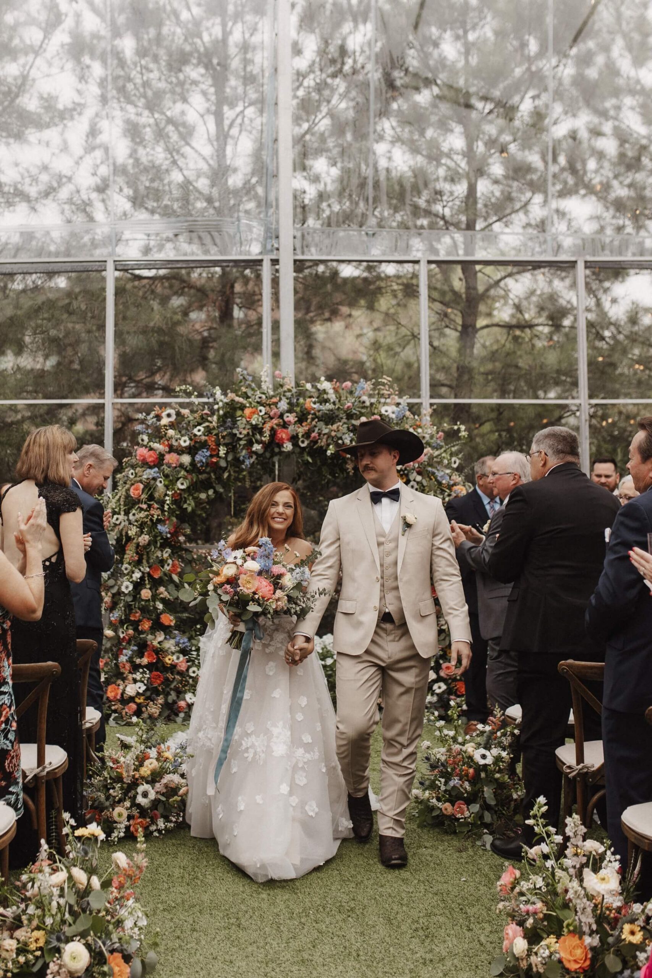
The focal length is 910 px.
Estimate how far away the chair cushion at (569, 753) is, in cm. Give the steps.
Edge pixels: (556, 757), (603, 754)
True span ≈ 21.2 cm
Span in the image = √((603 − 556)² + (757 − 754)²) = 47 px
Depth = focal length × true span ÷ span in the image = 910 × 21.2 ÷ 47 = 410.5 cm
